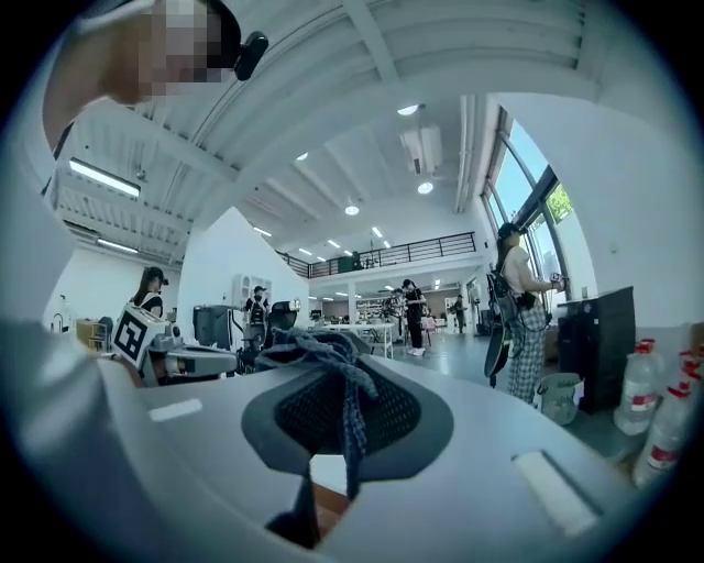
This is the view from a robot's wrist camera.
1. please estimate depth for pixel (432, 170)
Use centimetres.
The camera is separated from pixel (432, 170) by 463.3 cm.
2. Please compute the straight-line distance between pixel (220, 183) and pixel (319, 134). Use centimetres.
As the crow flies, pixel (220, 183) to pixel (319, 134) is 136.1 cm.
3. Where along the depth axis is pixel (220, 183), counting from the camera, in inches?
In camera coordinates, pixel (220, 183) has a depth of 59.6 in.
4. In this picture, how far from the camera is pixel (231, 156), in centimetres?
In this image, the depth of pixel (231, 156) is roughly 131.1 cm.
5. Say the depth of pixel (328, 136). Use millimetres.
The distance between the lens and pixel (328, 136) is 1114 mm.
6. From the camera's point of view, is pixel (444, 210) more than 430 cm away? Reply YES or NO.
YES
